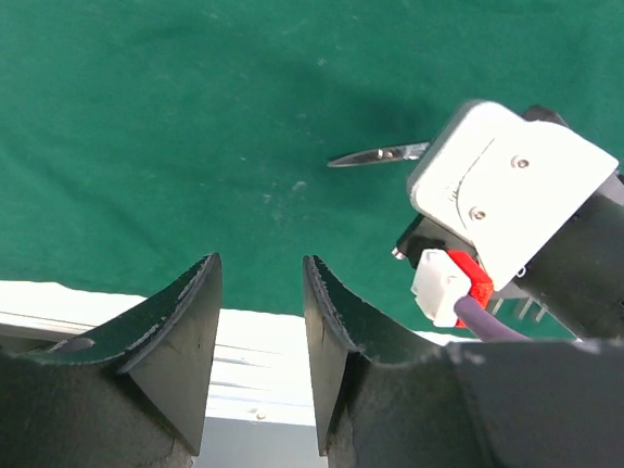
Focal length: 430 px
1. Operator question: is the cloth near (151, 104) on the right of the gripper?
no
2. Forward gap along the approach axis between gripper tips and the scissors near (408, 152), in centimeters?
about 15.8 centimeters
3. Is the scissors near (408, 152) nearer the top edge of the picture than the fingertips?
yes
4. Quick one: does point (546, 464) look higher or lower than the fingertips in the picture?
lower
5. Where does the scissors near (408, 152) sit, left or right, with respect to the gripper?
right
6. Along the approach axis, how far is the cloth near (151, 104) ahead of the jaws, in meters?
about 0.142 meters
